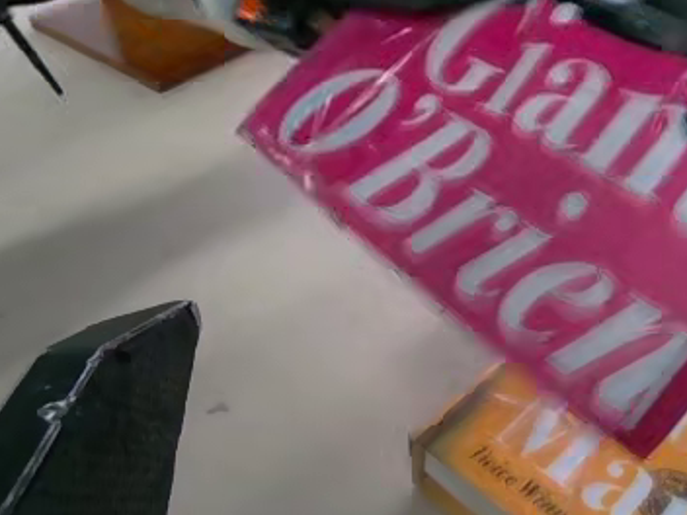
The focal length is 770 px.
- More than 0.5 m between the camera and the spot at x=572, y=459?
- No
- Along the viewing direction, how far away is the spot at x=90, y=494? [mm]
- 73 mm
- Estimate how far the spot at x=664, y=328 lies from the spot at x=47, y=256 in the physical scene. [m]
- 0.318 m
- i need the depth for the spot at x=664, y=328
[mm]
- 140 mm
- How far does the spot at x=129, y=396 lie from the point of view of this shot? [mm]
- 82 mm
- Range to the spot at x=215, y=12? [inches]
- 10.7 in
